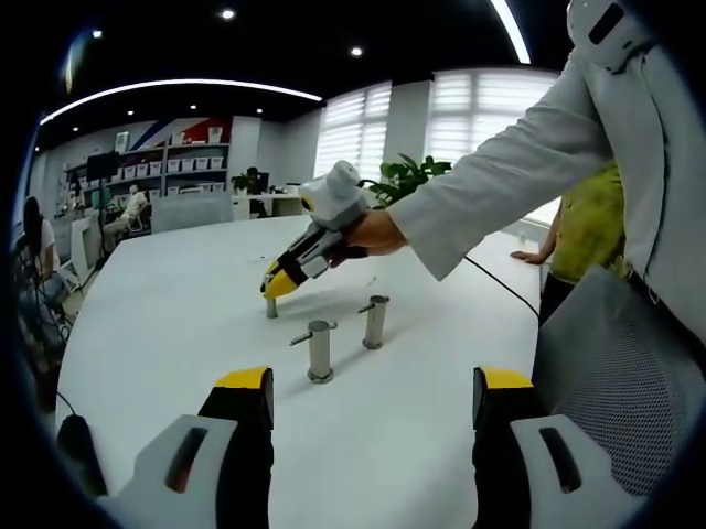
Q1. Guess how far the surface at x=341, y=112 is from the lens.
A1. It's roughly 347.2 centimetres from the lens.

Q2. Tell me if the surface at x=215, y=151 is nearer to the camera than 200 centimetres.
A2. No

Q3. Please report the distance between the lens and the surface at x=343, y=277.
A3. The depth is 48.2 centimetres.

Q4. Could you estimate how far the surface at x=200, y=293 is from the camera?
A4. Around 32.6 centimetres.

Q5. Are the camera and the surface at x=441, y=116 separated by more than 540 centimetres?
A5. No

